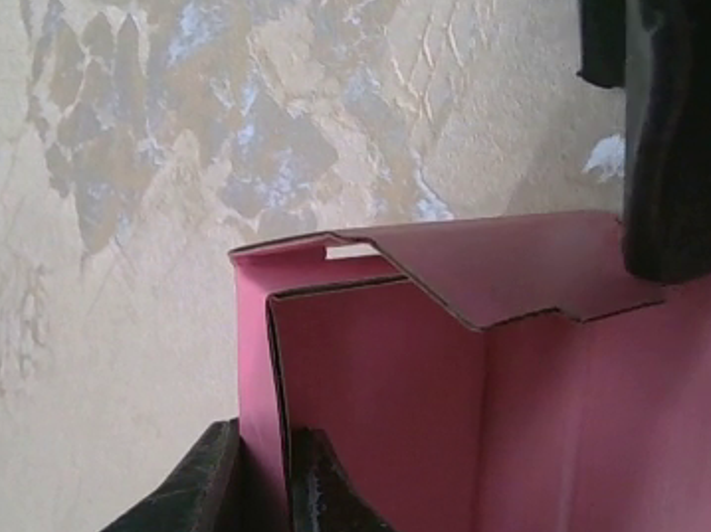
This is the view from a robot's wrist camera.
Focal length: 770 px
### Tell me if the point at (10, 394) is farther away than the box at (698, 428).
Yes

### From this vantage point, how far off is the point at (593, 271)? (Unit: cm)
14.0 cm

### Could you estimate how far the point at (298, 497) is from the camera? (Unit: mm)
102 mm

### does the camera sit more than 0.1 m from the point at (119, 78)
Yes

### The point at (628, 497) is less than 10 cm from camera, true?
No

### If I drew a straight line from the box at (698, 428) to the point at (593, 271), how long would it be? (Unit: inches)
1.9 in

